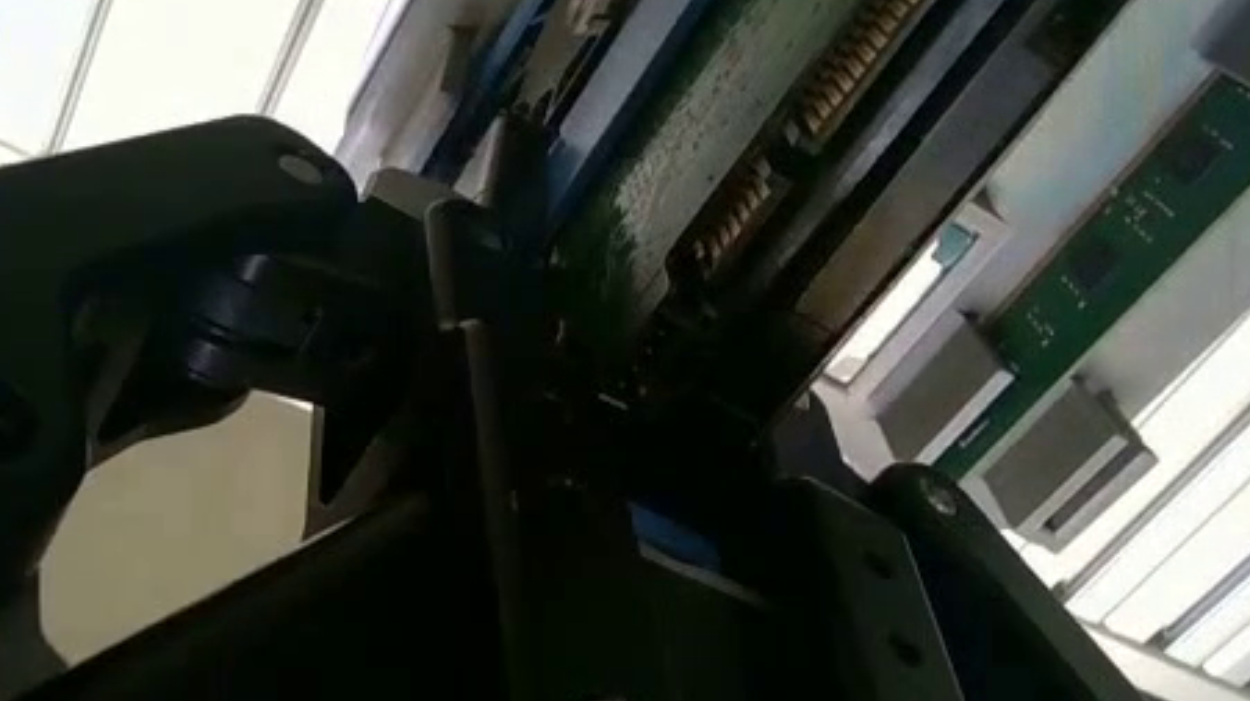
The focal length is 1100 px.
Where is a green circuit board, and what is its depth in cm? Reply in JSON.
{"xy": [1223, 142], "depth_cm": 22.2}
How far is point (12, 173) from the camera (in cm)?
9.1
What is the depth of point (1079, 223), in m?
0.244
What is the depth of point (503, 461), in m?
0.085
